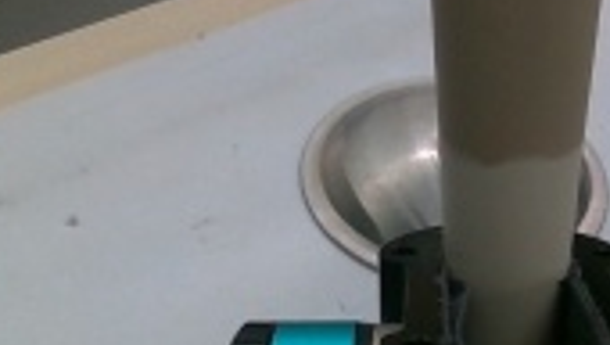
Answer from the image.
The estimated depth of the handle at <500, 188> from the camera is 7 centimetres.
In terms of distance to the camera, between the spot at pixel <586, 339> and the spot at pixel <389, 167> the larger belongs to the spot at pixel <389, 167>.
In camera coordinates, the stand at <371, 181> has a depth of 37 centimetres.
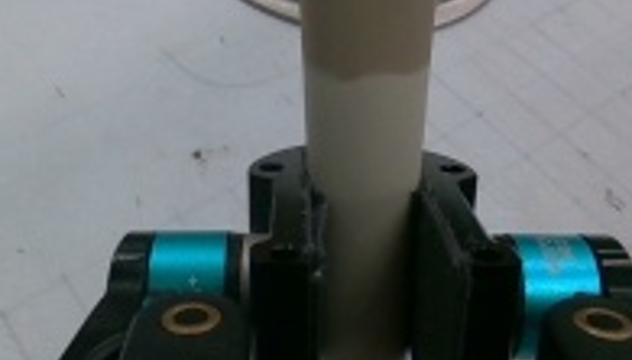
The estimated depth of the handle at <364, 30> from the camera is 8 centimetres.
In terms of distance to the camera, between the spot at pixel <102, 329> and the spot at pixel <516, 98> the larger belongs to the spot at pixel <516, 98>.
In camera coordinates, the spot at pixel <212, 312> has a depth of 7 centimetres.
